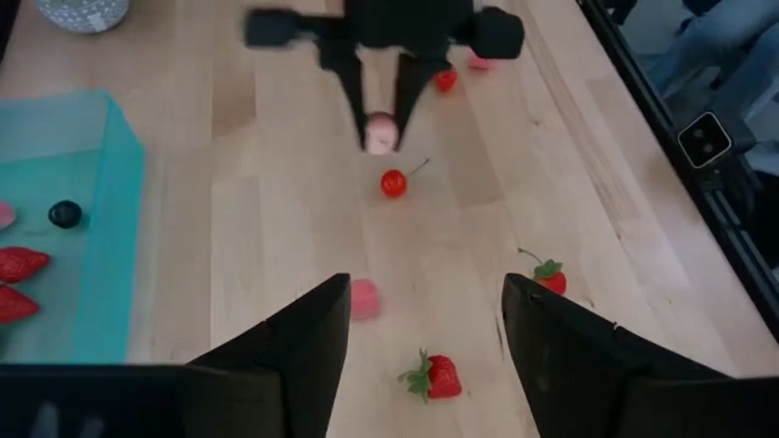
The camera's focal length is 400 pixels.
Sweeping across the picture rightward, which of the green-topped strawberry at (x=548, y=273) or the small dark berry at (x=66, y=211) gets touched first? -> the small dark berry
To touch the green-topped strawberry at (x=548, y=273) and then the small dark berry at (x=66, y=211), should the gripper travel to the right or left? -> left
